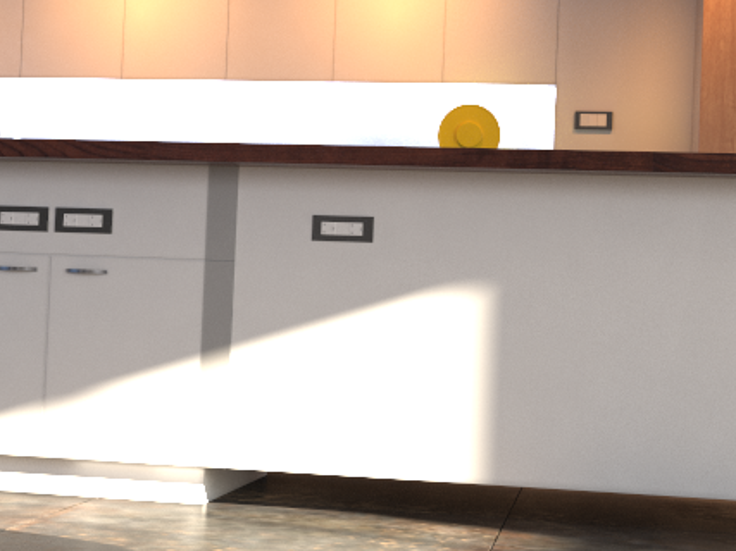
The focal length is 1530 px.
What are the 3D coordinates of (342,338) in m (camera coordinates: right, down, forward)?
(-0.07, 0.16, 4.00)

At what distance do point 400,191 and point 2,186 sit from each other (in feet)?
3.61

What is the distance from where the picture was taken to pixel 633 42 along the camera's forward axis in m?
6.53

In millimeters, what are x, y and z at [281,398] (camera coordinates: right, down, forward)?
(-228, 325, 4015)

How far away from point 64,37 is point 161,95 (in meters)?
0.52

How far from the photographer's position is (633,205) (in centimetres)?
389

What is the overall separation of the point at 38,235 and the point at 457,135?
2.64m

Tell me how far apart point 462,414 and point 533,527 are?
0.34 m

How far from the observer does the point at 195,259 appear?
4.06 meters

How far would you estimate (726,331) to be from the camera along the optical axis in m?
3.85

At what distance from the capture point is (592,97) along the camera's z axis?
655cm

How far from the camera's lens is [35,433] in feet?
13.5

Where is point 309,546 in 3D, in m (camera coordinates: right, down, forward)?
(-0.13, 0.62, 3.47)

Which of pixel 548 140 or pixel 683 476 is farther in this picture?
pixel 548 140

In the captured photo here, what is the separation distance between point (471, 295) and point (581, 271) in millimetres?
287

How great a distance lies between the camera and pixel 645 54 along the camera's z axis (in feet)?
21.4

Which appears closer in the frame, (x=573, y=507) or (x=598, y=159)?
(x=598, y=159)

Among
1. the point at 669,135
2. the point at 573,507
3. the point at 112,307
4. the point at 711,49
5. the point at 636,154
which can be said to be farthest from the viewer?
the point at 669,135

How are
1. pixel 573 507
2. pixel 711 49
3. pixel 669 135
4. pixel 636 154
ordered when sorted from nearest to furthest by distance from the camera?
pixel 636 154 < pixel 573 507 < pixel 711 49 < pixel 669 135

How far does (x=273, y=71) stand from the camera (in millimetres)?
6770

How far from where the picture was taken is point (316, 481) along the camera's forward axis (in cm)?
476

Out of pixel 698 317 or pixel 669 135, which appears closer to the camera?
pixel 698 317

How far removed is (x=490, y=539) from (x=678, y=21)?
344 cm
